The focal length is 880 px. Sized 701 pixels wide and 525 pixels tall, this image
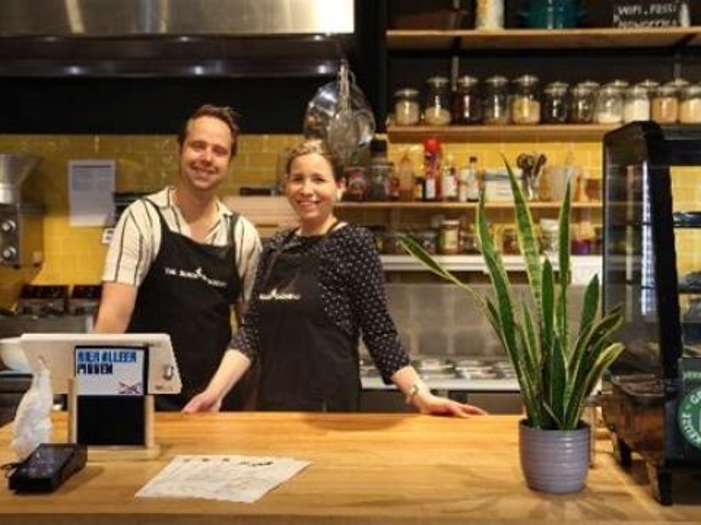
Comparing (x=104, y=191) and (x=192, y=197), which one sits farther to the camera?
(x=104, y=191)

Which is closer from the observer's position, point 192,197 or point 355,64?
point 192,197

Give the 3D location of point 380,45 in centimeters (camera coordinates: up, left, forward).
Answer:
(107, -15, 438)

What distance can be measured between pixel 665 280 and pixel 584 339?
182mm

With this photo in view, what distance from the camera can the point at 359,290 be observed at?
9.09ft

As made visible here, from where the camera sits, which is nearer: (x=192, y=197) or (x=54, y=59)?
(x=192, y=197)

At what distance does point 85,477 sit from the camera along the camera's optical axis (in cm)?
169

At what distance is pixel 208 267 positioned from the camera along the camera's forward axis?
293cm

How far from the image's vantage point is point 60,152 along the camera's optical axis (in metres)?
4.65

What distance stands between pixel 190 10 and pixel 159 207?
1215 millimetres

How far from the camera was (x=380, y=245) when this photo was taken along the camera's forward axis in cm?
449

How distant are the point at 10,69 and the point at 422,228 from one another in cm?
215

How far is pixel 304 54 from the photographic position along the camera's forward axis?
4027mm

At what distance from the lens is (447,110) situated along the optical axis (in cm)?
435

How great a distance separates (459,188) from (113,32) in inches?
70.0

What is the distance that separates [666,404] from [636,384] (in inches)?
5.6

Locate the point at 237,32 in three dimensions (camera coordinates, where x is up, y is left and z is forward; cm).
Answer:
(97, 48, 375)

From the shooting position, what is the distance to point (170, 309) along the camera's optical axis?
9.56 ft

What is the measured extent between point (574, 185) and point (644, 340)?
2.75m

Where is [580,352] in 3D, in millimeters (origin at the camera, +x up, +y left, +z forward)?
(-160, -410, 1570)

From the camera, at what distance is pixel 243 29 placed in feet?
12.3
